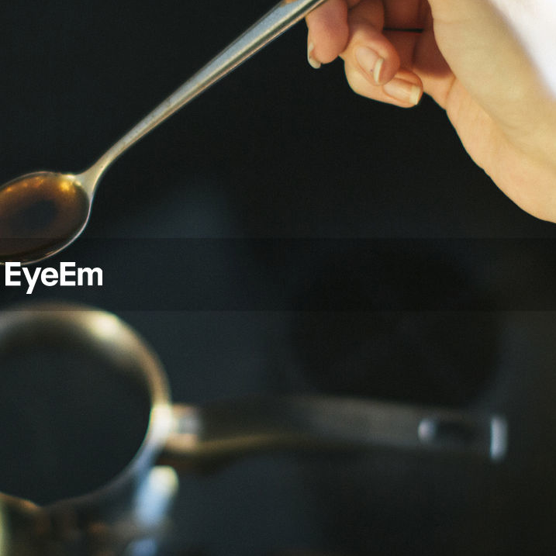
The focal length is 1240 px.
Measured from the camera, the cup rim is 393 mm away.
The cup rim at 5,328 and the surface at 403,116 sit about 189 mm from each other.
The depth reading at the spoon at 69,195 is 416 mm.
